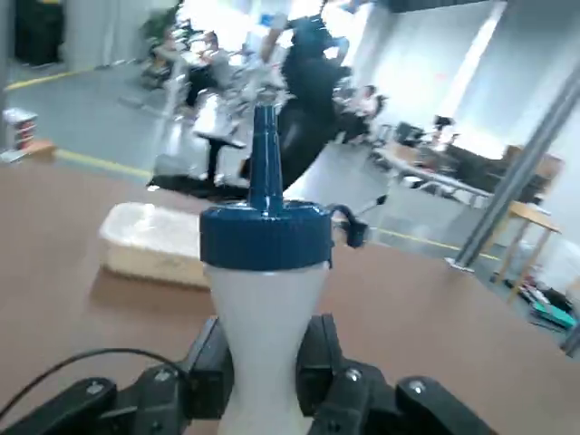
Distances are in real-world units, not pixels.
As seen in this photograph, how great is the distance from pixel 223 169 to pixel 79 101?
1963mm

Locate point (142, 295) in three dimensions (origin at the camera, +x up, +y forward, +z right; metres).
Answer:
(-0.102, 0.476, -0.204)

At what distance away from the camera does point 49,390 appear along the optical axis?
1.075 feet

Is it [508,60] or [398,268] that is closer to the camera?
[398,268]

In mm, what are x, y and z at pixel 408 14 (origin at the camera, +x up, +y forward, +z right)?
(3886, 6541, 2173)

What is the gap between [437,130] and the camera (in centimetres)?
471.0

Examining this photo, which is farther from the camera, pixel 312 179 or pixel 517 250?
pixel 312 179

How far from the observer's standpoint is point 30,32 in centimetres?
401.6

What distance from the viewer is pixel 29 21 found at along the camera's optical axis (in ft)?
13.01

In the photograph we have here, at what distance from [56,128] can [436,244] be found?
370.6 centimetres

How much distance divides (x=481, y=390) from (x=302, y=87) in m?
1.24

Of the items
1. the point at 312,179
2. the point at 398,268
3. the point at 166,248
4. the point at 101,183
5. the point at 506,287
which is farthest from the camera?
the point at 312,179

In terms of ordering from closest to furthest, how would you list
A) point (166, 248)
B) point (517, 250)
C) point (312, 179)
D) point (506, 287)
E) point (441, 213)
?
point (166, 248)
point (441, 213)
point (506, 287)
point (517, 250)
point (312, 179)

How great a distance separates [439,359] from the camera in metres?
0.57

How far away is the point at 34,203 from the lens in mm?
578

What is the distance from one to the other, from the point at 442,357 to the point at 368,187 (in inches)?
162.75

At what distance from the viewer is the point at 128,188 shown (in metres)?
0.73

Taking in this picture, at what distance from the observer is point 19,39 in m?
4.05

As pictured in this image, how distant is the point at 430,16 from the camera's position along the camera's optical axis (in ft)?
20.04

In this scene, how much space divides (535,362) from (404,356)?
0.32 metres

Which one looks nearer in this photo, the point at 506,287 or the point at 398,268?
the point at 398,268

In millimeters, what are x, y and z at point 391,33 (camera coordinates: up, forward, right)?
(3631, 6710, 1894)

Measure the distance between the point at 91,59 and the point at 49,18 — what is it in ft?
2.55
